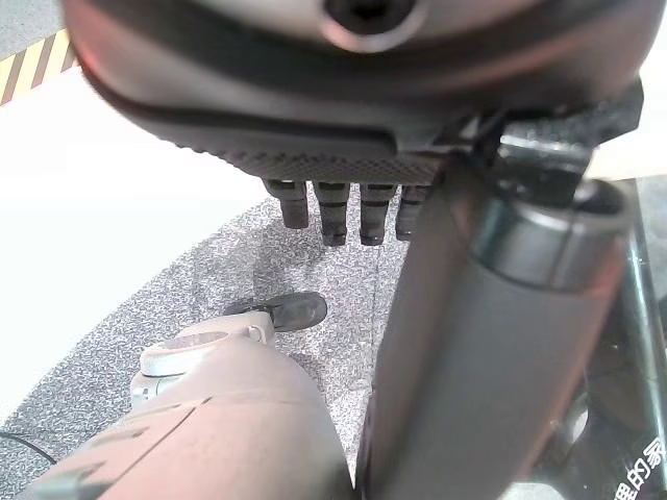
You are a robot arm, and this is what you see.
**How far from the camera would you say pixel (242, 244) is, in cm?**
I'd say 60.1 centimeters.

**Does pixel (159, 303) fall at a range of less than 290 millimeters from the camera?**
No

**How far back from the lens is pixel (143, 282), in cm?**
That's 56.6 centimeters.

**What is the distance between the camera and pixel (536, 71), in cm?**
Looks like 4.9 centimeters.

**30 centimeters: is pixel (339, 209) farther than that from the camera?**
No

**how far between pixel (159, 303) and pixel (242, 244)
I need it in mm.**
Approximately 178 millimeters.

